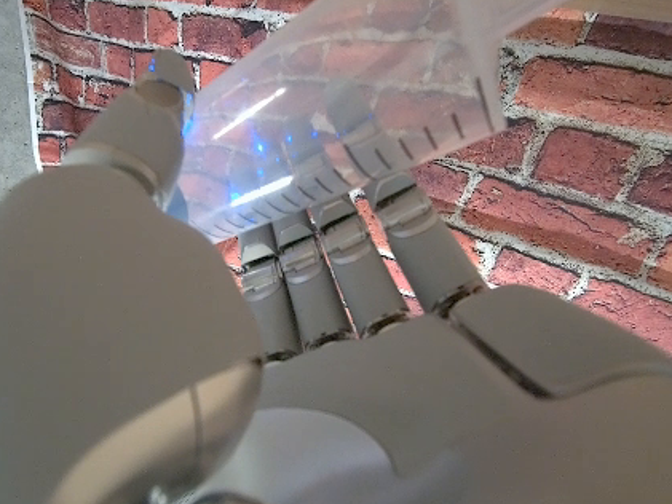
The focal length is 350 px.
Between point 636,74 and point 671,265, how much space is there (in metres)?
0.191

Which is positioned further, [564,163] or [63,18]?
[63,18]

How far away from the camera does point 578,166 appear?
0.454 meters

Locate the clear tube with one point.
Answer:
(337,98)

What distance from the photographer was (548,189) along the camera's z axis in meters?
0.463

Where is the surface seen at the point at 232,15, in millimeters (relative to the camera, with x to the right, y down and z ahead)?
(-186, -383, 612)

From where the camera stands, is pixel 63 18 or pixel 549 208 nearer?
pixel 549 208

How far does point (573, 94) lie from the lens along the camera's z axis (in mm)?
453

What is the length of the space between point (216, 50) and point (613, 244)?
2.139ft

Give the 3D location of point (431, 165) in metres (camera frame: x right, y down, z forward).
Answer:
(0.123, -0.106, 0.503)

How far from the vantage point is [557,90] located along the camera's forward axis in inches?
17.99

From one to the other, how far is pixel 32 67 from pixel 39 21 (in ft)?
0.310

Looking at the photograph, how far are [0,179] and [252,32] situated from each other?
64.4cm

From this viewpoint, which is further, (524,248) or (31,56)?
(31,56)

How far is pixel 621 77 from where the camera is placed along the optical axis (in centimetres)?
44.3

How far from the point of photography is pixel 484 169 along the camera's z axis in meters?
0.483

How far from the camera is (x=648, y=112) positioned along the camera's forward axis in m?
0.437

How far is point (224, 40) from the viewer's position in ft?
2.063
